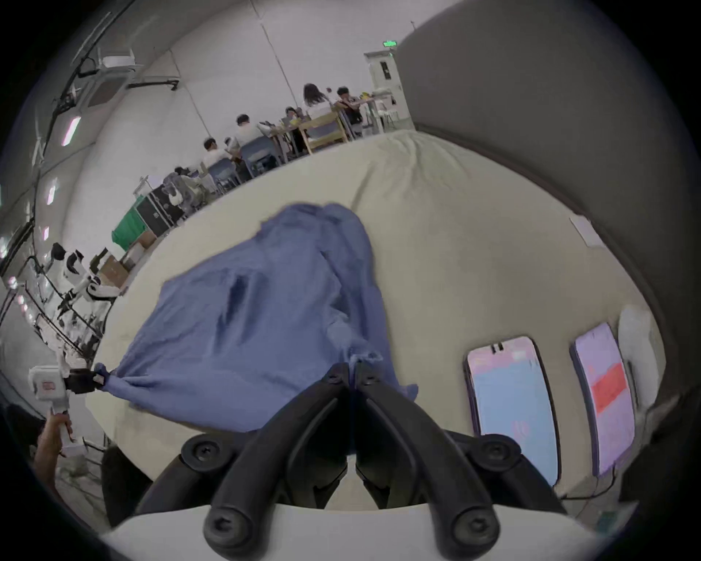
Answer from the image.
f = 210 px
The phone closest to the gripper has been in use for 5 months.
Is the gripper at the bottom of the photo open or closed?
The gripper is closed, with its tips together on the cloth.

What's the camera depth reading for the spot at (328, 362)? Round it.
~18 cm

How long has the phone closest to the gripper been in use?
5 months

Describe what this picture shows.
A wide-angle view of a black gripper over a pale covered surface with a blue cloth and two phones on it, while people sit at tables in the background of a large room.

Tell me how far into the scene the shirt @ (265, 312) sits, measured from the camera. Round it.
~28 cm

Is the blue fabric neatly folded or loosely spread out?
It is loosely spread out and wrinkled.

